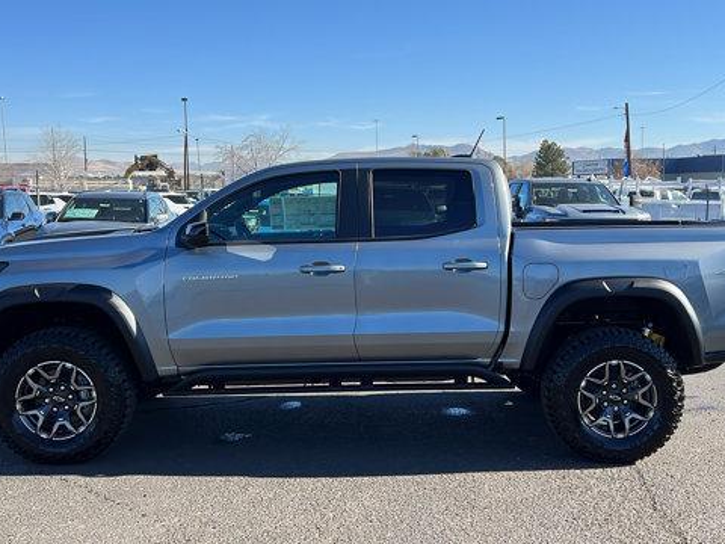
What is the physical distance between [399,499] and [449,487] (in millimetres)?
342

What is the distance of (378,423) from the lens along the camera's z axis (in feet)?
19.2

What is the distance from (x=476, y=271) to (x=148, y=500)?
2.27 meters

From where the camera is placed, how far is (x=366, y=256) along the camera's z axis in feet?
16.1

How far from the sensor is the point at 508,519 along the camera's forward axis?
412cm

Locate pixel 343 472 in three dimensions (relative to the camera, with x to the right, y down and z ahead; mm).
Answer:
(-112, 1191, 4855)

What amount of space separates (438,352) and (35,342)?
8.03ft

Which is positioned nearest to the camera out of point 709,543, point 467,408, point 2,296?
point 709,543

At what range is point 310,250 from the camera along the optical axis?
4941 millimetres

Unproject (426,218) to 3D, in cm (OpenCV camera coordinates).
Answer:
(40, -33, 507)

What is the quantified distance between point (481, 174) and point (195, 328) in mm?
2008

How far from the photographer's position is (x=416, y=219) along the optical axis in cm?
507

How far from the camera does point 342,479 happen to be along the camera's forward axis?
4727mm

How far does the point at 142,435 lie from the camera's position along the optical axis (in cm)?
563

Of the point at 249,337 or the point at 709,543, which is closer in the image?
the point at 709,543

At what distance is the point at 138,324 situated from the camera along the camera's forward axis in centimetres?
491

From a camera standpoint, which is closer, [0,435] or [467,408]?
[0,435]

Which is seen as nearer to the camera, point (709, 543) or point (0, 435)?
point (709, 543)

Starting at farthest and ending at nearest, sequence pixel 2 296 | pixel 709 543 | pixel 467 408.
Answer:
pixel 467 408 > pixel 2 296 > pixel 709 543

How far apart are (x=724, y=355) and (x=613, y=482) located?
1145mm

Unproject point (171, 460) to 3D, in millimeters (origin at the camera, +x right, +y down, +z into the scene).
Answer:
(-1192, 1174, 5094)

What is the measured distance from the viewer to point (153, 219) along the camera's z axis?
1392 cm

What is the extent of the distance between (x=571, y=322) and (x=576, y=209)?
1166cm
